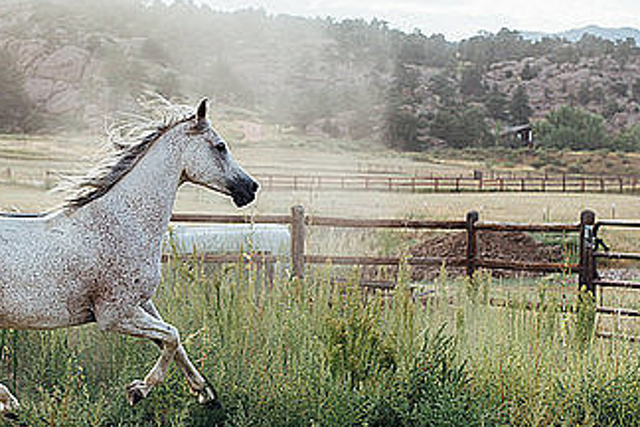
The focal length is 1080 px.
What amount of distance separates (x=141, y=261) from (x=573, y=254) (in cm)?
1250

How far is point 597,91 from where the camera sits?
184 feet

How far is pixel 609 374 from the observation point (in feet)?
23.3

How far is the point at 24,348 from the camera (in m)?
8.13

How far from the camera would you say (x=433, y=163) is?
41.3 meters

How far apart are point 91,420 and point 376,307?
7.50ft

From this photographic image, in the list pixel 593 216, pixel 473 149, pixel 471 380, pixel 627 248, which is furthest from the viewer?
pixel 473 149

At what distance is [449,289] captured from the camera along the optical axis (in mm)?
8677

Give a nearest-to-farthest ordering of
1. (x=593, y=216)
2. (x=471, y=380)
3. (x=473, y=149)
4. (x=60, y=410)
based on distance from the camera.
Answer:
(x=60, y=410) → (x=471, y=380) → (x=593, y=216) → (x=473, y=149)

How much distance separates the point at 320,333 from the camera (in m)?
7.75

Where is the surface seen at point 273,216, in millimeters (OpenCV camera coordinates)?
(-555, 35, 12859)

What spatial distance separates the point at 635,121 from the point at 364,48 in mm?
13568

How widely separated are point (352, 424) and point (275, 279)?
207 cm

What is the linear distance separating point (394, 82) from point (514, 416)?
43.5 metres

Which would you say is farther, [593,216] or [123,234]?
[593,216]

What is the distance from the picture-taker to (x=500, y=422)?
252 inches

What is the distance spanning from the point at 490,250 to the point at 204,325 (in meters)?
20.5

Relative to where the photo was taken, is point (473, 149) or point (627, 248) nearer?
point (627, 248)

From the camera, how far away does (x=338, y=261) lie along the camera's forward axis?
535 inches

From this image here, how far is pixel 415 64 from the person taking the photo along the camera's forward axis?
50.7 m

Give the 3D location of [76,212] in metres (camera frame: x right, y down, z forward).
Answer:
(-1.48, 0.00, 6.45)

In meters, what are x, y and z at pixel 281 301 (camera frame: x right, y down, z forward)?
(-0.30, 0.67, 8.31)

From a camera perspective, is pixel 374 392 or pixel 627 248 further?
pixel 627 248
